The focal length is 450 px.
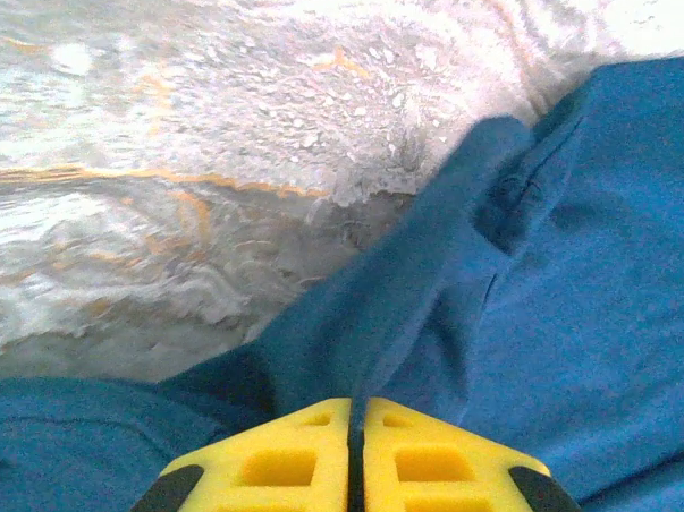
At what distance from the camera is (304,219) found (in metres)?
0.172

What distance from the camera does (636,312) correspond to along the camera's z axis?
21.2 cm

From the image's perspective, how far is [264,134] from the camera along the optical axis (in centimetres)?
16.4

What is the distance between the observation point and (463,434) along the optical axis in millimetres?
73

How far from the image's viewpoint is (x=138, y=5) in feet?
0.486

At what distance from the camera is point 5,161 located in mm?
147

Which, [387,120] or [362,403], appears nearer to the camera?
[362,403]

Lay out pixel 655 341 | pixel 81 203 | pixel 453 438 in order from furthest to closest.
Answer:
1. pixel 655 341
2. pixel 81 203
3. pixel 453 438

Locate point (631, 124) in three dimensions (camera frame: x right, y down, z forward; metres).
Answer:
(0.129, -0.059, 0.195)

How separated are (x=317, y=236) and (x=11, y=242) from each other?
0.105 m

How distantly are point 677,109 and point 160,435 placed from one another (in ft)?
0.841

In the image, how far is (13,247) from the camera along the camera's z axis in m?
0.152

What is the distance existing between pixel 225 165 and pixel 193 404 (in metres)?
0.089

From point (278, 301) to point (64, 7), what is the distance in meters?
0.122

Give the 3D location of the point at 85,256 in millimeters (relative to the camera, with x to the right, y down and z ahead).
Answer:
(-90, 0, 157)

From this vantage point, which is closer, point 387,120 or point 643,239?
point 387,120

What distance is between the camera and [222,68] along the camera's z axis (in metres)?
0.157
